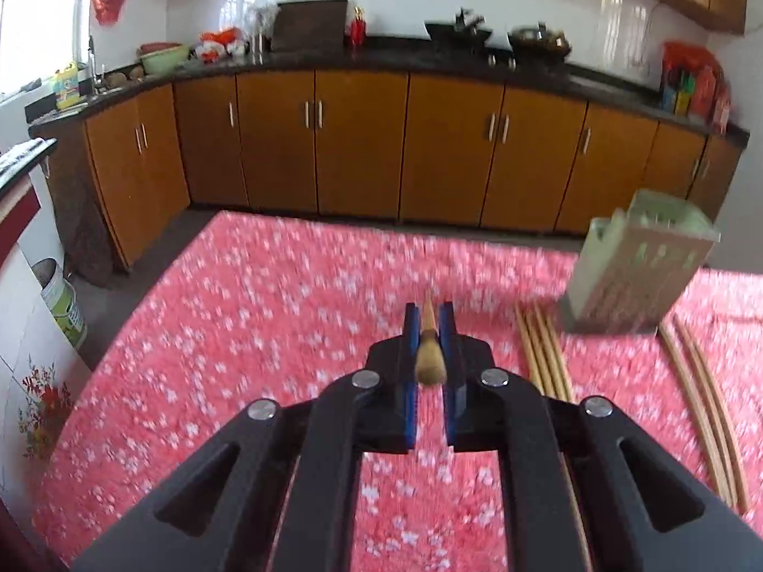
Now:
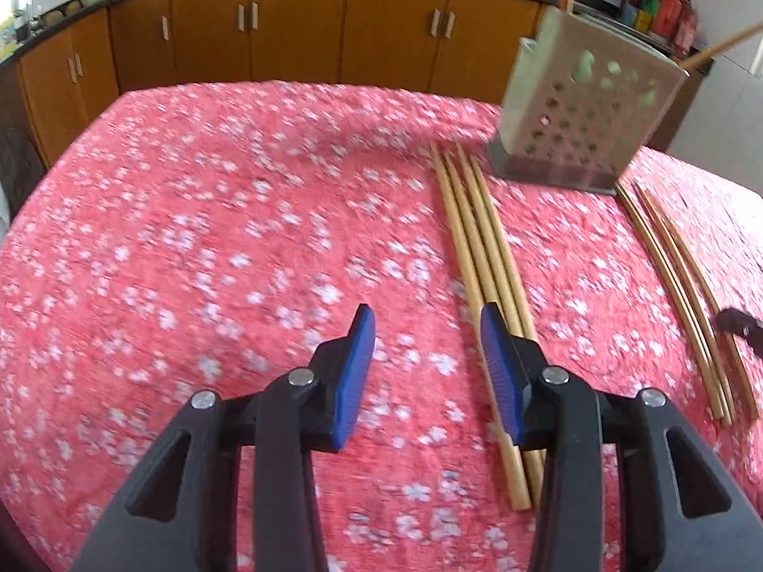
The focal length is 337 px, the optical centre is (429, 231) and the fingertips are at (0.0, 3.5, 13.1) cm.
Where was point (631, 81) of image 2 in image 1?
[676, 256]
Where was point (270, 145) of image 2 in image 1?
[384, 307]
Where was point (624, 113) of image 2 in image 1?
[669, 277]
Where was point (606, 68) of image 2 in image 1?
[656, 251]
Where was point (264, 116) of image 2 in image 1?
[371, 273]
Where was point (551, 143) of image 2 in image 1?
[610, 307]
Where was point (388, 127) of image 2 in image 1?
[479, 291]
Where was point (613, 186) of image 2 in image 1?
[656, 325]
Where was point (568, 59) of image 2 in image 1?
[629, 253]
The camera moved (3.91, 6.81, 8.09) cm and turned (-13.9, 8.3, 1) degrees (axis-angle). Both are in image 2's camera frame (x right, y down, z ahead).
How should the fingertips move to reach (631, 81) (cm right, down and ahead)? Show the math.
Match in image 1: (676, 256)
Lens distortion: too large to triangulate
Estimated depth ≈ 20.6 cm
Right of the camera ≈ 15.6 cm
Down from the camera ≈ -11.5 cm
Offset = (right, down, depth) − fingertips = (15.6, -11.5, 20.6) − (0.0, 3.5, 13.1) = (15.6, -15.0, 7.5) cm
Is that point where the fingertips would close? no
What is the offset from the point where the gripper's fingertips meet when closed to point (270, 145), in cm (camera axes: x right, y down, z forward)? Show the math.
Match in image 1: (384, 307)
Lens distortion: too large to triangulate
Estimated depth ≈ 25.1 cm
Right of the camera ≈ -13.2 cm
Down from the camera ≈ -7.2 cm
Offset = (right, down, depth) − fingertips = (-13.2, -7.2, 25.1) − (0.0, 3.5, 13.1) = (-13.2, -10.7, 12.0) cm
Is that point where the fingertips would close? no
